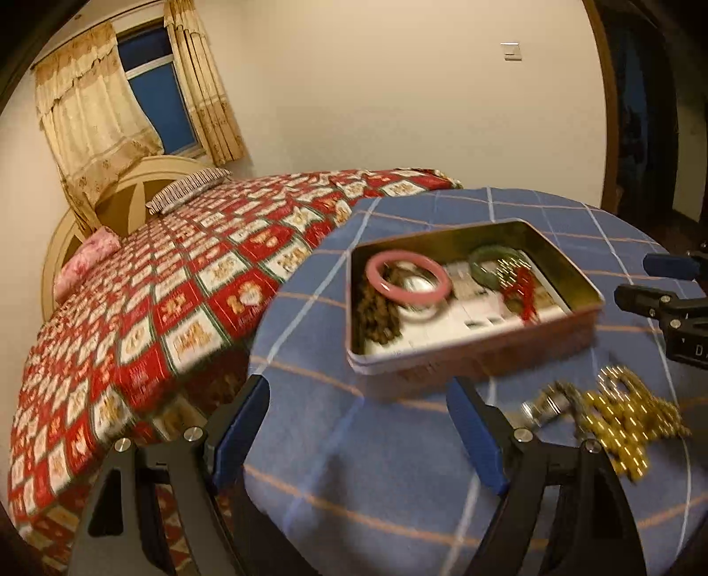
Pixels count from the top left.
Which would the camera see as farther away: the spot at pixel (336, 370) or the spot at pixel (321, 479)? the spot at pixel (336, 370)
Which would the camera see as farther away: the spot at pixel (369, 93) or the spot at pixel (391, 317)? the spot at pixel (369, 93)
Which would the camera see as farther away: the spot at pixel (287, 231) or the spot at pixel (387, 90)? the spot at pixel (387, 90)
What depth would a depth sensor at the camera report for the spot at pixel (479, 174)? around 1.267 m
Find the distance between the spot at pixel (391, 317) and the spot at pixel (287, 231). around 0.301 m
